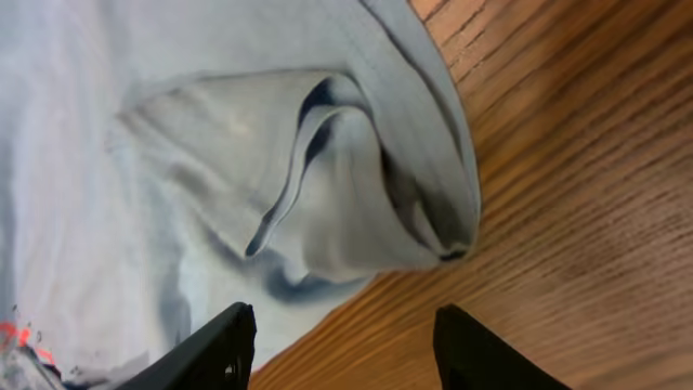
From the camera's point of view, how much farther is point [566, 349] than point [564, 147]? [cm] Round it.
=> 3 cm
Which is closer to where the photo was taken from, point [30, 151] or point [559, 138]?
=> Point [559, 138]
How much is the distance from point [620, 155] to point [232, 29]? [cm] Round it.
=> 13 cm
What's the range from the camera to point [620, 155]? [cm] Round it.
=> 10 cm
Estimate the distance from the camera to point [232, 29]. [cm] Round it.
=> 13 cm
